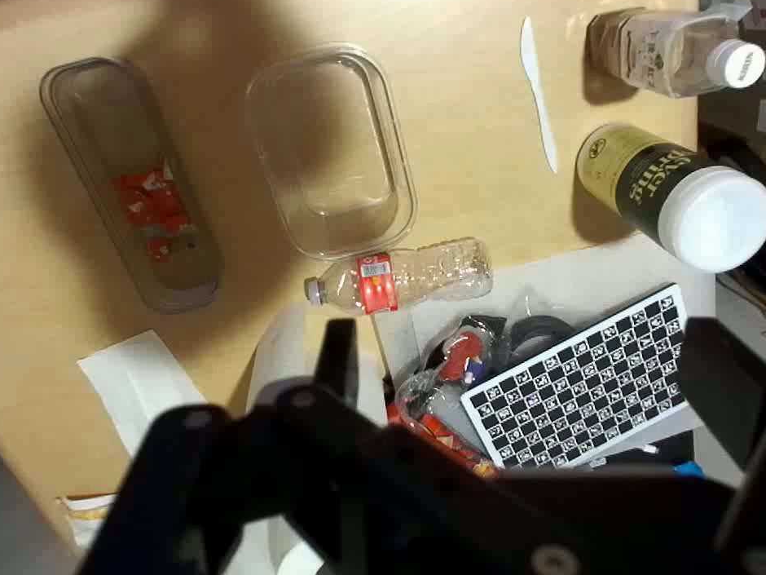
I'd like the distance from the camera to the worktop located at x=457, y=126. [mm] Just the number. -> 628
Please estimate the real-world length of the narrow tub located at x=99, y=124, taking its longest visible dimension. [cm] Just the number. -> 27.0
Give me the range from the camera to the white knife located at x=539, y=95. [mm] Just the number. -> 625
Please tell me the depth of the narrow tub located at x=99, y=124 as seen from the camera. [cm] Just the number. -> 58.1
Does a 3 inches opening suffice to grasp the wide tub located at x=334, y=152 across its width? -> no
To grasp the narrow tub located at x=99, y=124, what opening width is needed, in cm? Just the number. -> 10.6
